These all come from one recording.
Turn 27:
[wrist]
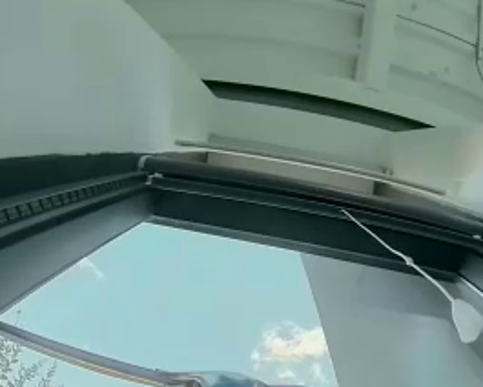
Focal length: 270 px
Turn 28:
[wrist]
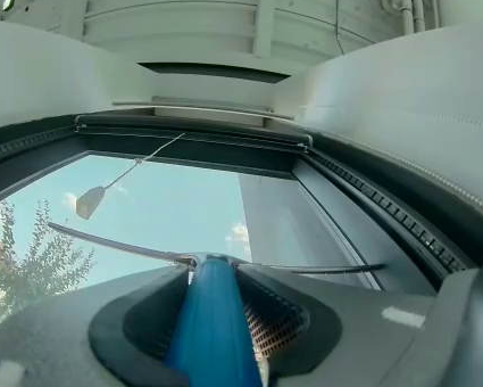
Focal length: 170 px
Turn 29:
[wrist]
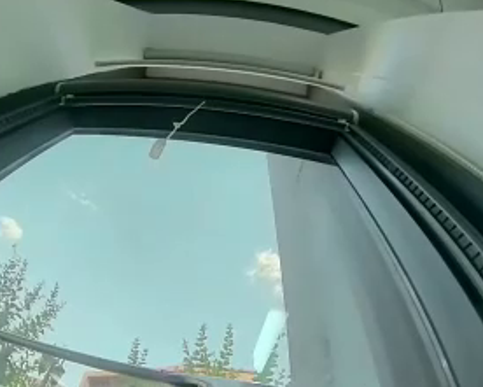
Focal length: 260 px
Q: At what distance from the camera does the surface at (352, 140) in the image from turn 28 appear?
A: Roughly 35.1 cm.
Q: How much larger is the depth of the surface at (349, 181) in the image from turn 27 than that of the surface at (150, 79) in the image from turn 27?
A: 65.4 cm farther.
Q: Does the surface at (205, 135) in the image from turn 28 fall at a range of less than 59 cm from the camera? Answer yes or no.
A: yes
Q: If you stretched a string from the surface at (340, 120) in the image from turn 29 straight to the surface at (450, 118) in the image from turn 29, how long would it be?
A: That's roughly 25.0 cm.
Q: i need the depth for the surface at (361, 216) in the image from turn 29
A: 44.0 cm.
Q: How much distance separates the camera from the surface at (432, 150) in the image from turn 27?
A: 80.3 cm, roughly.
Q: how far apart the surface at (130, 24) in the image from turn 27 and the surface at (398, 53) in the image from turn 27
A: Close to 145.3 cm.
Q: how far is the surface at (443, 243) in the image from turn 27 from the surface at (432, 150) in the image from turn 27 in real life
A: About 48.4 cm.
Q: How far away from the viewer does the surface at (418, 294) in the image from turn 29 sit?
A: Roughly 24.1 cm.
